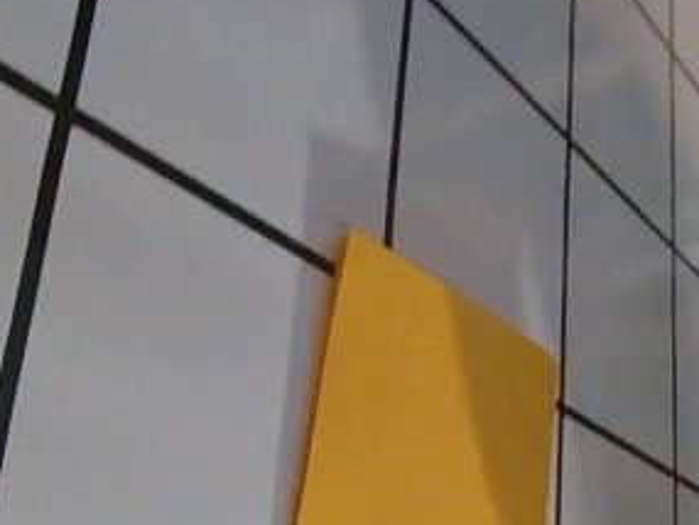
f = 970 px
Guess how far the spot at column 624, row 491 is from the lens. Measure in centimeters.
~34.7 cm.
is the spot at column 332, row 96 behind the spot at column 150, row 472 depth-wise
Yes.
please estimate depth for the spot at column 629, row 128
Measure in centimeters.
~41.1 cm.
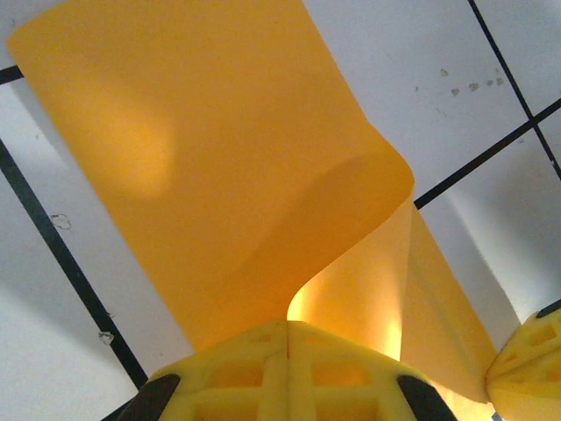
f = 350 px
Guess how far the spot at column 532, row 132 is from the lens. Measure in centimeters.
~16.6 cm.
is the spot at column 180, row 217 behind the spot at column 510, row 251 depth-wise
No.
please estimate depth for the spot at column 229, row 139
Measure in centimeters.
~11.7 cm.
